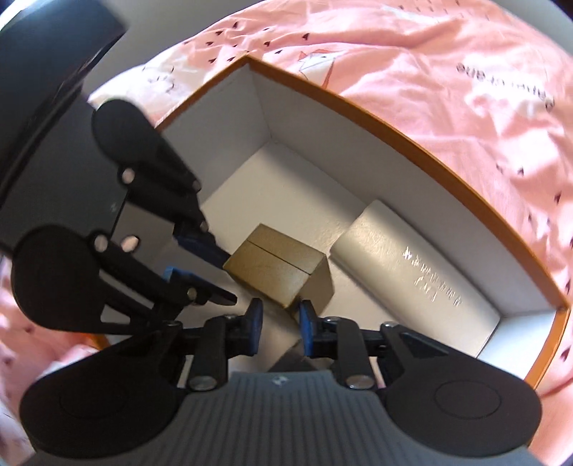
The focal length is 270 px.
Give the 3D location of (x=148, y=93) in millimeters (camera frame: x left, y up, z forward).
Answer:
(172, 190, 275)

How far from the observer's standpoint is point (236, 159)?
0.258m

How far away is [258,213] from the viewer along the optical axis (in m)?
0.253

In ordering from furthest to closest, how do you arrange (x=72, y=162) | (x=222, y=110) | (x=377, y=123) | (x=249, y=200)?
(x=249, y=200), (x=222, y=110), (x=377, y=123), (x=72, y=162)

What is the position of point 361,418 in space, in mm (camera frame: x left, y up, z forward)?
(-15, -34, 41)

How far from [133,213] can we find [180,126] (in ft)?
0.264

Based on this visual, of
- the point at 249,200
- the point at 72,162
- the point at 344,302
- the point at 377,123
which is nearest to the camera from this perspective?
the point at 72,162

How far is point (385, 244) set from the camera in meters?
0.198

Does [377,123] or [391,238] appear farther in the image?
[391,238]

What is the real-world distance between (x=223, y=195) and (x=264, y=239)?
0.117 meters

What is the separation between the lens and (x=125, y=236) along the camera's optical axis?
20.5 centimetres

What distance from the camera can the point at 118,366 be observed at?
56mm

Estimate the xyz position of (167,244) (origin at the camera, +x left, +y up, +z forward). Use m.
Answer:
(0.118, -0.003, 0.257)

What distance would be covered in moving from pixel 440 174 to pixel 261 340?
18.8 centimetres

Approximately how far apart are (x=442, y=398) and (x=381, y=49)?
427 millimetres

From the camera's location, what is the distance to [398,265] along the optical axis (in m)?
0.193

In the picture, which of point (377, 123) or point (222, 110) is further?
point (222, 110)

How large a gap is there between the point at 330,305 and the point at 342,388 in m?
0.173

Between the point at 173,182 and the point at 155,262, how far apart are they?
0.138 m

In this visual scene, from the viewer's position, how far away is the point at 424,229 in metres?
0.185

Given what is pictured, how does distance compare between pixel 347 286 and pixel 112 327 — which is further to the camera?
pixel 347 286

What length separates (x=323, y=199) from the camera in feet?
0.803

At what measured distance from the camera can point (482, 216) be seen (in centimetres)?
12.0
